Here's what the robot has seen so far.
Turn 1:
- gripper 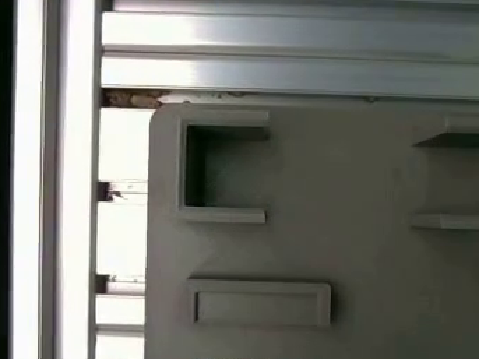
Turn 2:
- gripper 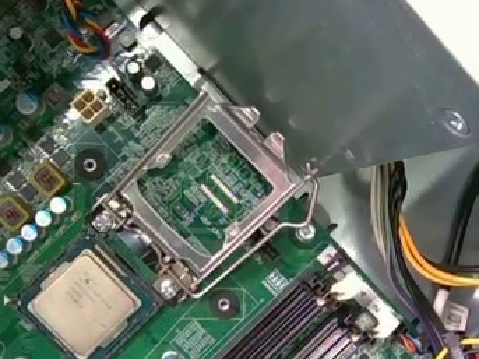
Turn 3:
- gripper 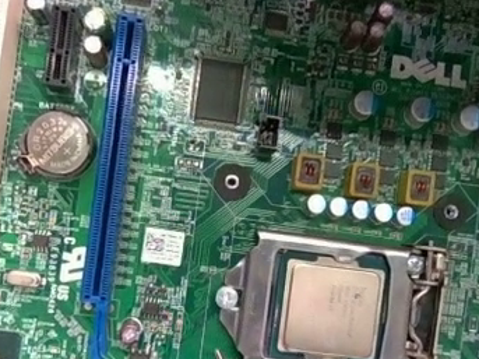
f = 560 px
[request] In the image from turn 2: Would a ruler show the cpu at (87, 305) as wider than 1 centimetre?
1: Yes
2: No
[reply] 1
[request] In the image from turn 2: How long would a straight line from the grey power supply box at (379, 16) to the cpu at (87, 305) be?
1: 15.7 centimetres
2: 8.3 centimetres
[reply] 1
